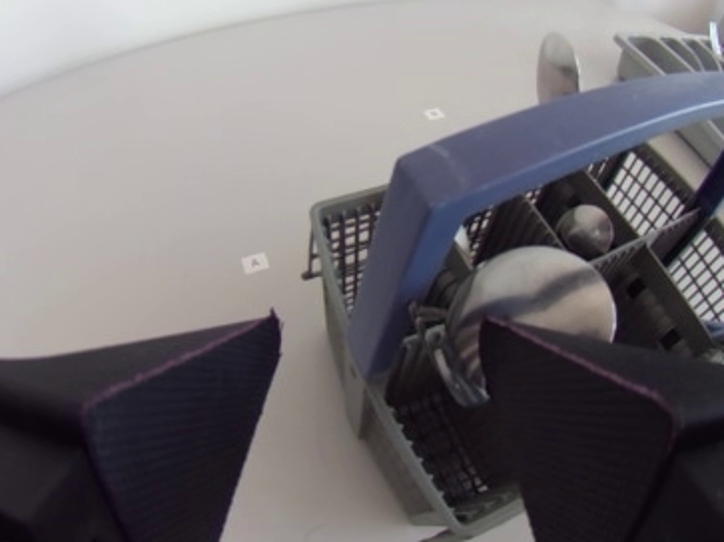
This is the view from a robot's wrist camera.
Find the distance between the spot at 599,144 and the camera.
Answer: Maybe 0.090 m.
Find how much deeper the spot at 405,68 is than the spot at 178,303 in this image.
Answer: That's about 0.166 m.
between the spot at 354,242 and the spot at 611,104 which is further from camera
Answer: My answer is the spot at 354,242.
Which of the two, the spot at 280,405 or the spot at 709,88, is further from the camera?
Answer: The spot at 280,405 is farther.
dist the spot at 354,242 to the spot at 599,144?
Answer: roughly 0.143 m
